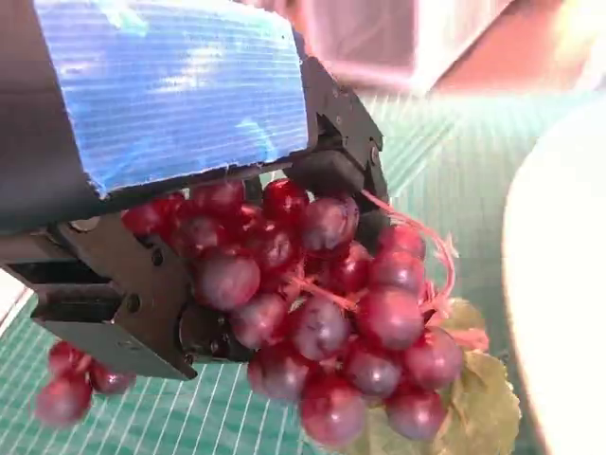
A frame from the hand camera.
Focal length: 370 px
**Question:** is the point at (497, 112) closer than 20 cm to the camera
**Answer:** nope

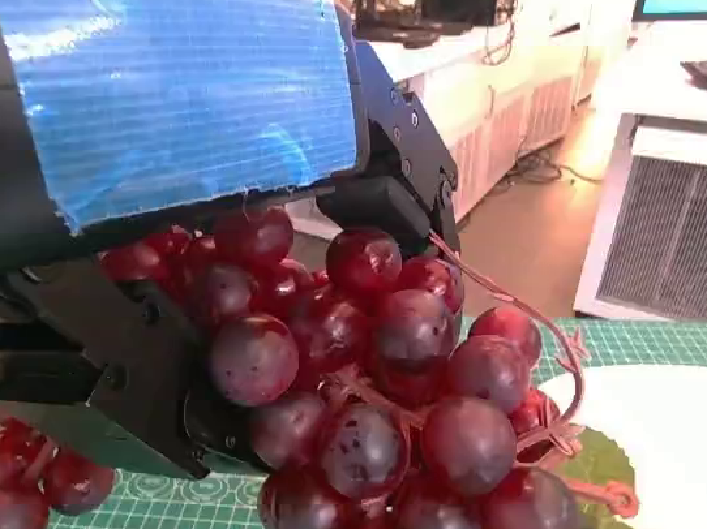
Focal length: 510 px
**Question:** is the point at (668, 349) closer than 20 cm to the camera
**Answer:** nope

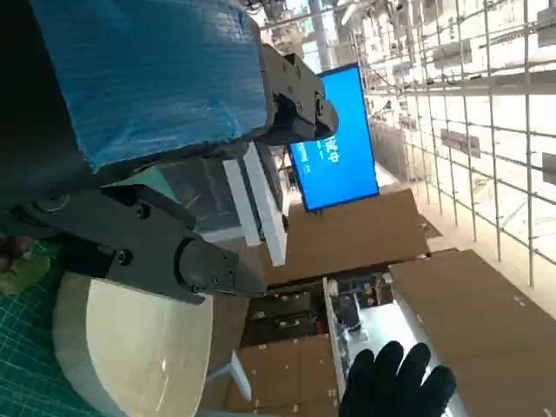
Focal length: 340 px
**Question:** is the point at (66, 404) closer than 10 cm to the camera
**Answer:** nope

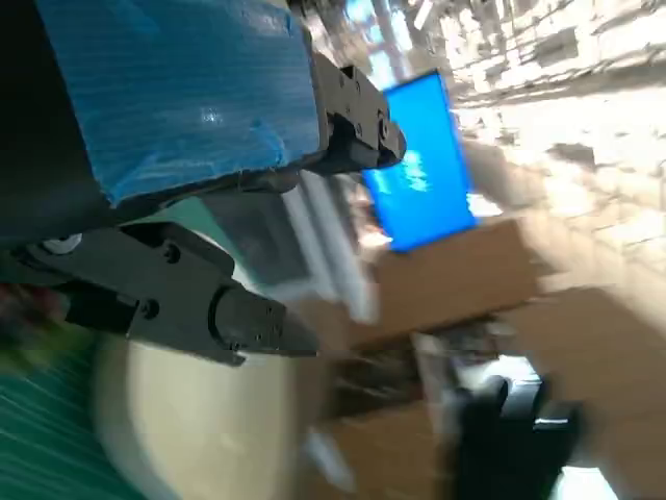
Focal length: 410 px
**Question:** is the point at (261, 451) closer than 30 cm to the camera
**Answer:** nope

